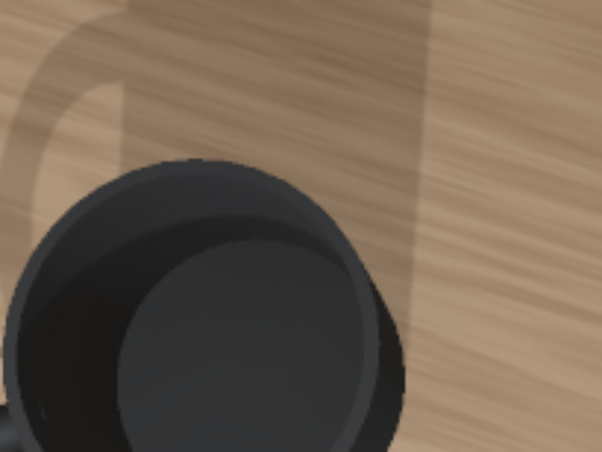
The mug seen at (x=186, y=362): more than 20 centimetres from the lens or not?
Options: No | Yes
Yes
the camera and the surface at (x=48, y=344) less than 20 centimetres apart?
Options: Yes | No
No
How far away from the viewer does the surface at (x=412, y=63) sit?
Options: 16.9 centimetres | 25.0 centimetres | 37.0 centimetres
37.0 centimetres
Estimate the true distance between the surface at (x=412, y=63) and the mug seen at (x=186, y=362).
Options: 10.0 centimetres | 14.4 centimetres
10.0 centimetres
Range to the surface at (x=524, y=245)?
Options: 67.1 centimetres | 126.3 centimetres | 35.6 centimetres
35.6 centimetres
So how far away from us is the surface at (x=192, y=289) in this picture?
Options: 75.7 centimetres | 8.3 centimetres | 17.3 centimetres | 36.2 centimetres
36.2 centimetres
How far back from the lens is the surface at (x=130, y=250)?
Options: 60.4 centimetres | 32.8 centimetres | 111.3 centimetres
32.8 centimetres
